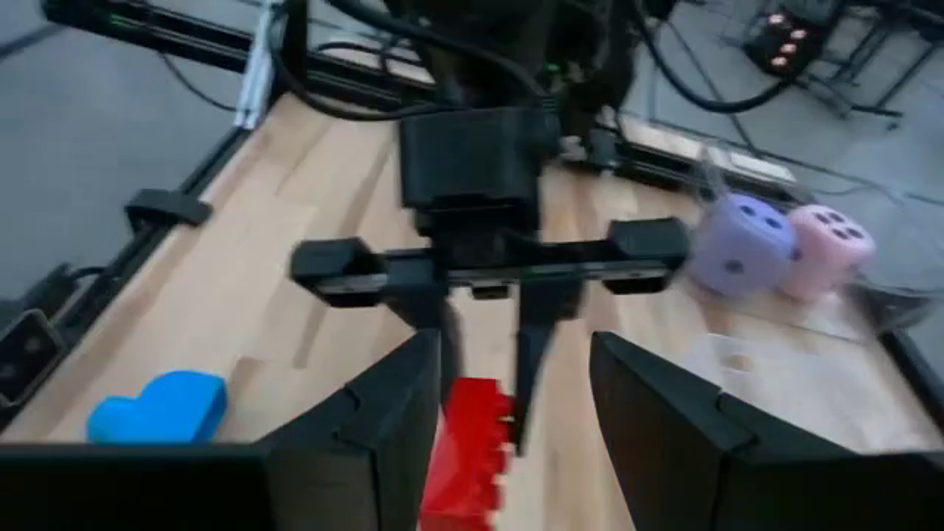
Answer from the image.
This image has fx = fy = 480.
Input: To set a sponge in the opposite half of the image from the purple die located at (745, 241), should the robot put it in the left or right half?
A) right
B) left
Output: B) left
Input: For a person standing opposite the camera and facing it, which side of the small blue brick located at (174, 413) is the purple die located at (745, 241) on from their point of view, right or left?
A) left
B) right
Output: A) left
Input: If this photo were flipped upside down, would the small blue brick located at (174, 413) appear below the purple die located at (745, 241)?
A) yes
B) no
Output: B) no
